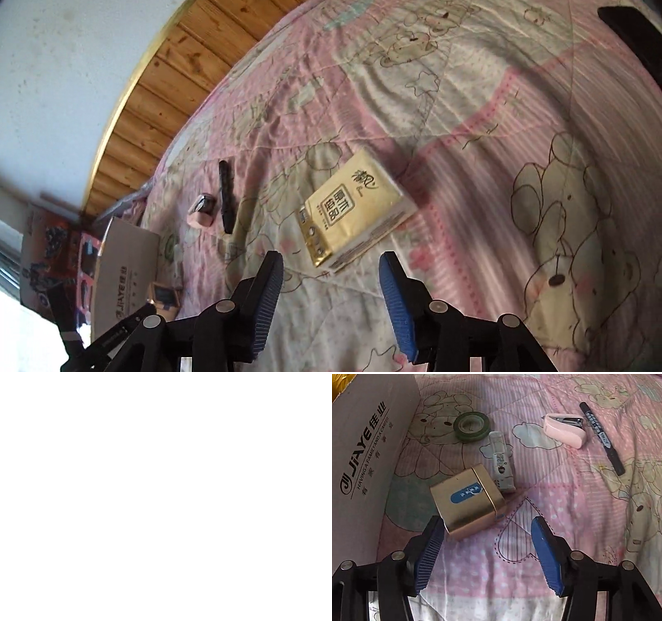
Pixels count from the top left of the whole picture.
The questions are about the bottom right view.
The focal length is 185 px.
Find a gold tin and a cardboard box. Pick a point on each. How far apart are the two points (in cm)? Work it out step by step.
Gold tin: at (468, 504), depth ≈ 14.3 cm
Cardboard box: at (346, 460), depth ≈ 11.9 cm
Offset across the image ≈ 10.6 cm
Depth offset = 14.3 − 11.9 = 2.4 cm
Total distance = √(offset across the image² + depth offset²) = √(10.6² + 2.4²) = 10.9 cm
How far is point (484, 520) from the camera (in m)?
0.151
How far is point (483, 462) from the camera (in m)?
0.214
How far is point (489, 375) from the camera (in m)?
0.309
